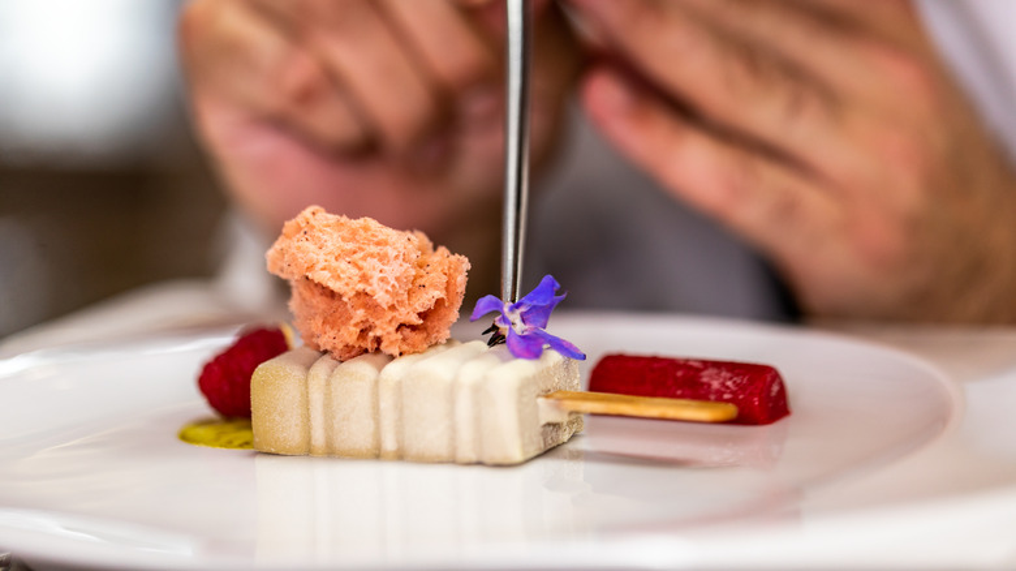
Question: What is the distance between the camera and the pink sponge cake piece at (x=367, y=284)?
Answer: ~27.2 centimeters.

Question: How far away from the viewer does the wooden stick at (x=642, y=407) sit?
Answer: ~26.1 centimeters.

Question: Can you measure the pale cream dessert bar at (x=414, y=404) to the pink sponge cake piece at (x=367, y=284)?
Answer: ~2.4 centimeters.

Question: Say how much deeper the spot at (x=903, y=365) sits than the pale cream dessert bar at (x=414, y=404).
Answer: ~4.7 centimeters.

